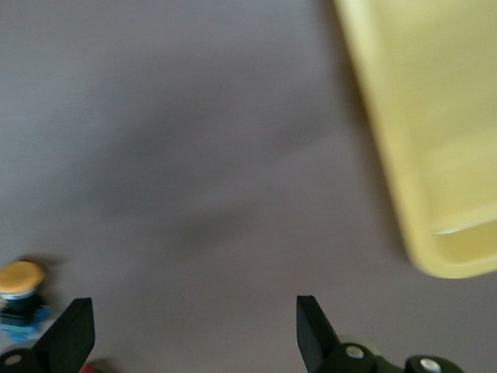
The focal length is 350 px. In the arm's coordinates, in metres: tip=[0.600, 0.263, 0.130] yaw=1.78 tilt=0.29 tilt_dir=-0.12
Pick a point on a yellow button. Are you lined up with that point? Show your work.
Yellow button: pixel (18, 277)
Spot straight below the gripper: (218, 189)
Error right in the picture ≈ -0.179 m
Error up in the picture ≈ -0.079 m
Picture right, in the arm's axes = (cos(yaw), sin(yaw)) = (cos(1.78), sin(1.78)) = (-0.208, 0.978)
Picture up, in the arm's axes = (-sin(yaw), cos(yaw)) = (-0.978, -0.208)
Move = error right · picture right + error up · picture up = -0.179 · (-0.208, 0.978) + (-0.079) · (-0.978, -0.208) = (0.114, -0.159) m
Target = tip + move = (0.600, 0.263) + (0.114, -0.159) = (0.714, 0.104) m
Length of the move = √(0.114² + (-0.159)²) = 0.196 m
Lined up (within 0.02 m)? 0.196 ≥ 0.02, so no
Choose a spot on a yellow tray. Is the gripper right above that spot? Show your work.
Yellow tray: pixel (421, 21)
Spot straight below the gripper: (218, 189)
Error right in the picture ≈ 0.137 m
Error up in the picture ≈ 0.125 m
Picture right, in the arm's axes = (cos(yaw), sin(yaw)) = (cos(1.78), sin(1.78)) = (-0.208, 0.978)
Picture up, in the arm's axes = (-sin(yaw), cos(yaw)) = (-0.978, -0.208)
Move = error right · picture right + error up · picture up = 0.137 · (-0.208, 0.978) + 0.125 · (-0.978, -0.208) = (-0.151, 0.108) m
Target = tip + move = (0.600, 0.263) + (-0.151, 0.108) = (0.449, 0.371) m
Length of the move = √((-0.151)² + 0.108²) = 0.186 m
Lined up (within 0.02 m)? 0.186 ≥ 0.02, so no
